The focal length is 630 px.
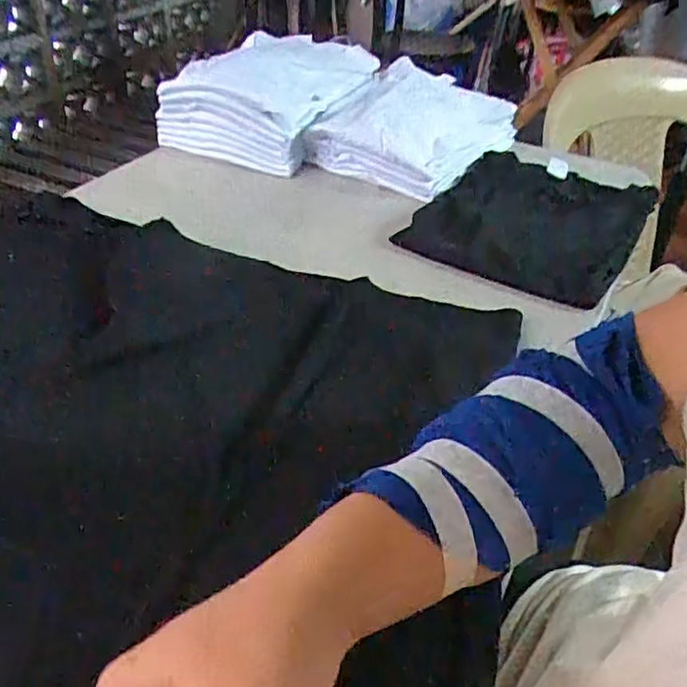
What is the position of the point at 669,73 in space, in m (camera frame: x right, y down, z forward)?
(0.573, -0.475, 1.117)

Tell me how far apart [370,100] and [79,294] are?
0.465m

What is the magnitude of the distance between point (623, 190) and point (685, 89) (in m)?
0.511

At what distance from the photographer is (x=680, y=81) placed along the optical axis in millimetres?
1122

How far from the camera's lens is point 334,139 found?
0.812 meters

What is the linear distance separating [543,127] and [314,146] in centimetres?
42.2

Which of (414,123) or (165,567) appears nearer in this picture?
(165,567)

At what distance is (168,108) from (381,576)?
746mm

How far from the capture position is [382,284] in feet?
2.047

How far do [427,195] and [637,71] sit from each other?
61.1 centimetres

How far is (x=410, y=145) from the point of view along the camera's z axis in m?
0.767

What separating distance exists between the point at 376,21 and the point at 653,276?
48.74 inches

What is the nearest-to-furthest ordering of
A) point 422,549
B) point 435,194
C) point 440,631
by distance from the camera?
point 422,549 < point 440,631 < point 435,194

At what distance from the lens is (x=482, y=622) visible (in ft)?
1.160

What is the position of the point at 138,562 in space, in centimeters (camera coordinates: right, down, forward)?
(-17.8, 19.0, 55.1)

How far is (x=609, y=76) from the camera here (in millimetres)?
1086

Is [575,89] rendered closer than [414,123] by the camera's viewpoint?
No

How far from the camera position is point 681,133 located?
1165mm

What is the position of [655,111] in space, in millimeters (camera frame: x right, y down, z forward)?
(549, -407, 1116)

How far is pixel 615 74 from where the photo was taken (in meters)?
1.092

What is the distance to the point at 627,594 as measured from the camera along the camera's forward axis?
1.433 feet

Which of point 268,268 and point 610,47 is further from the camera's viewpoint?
point 610,47

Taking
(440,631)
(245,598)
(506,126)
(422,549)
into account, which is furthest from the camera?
(506,126)
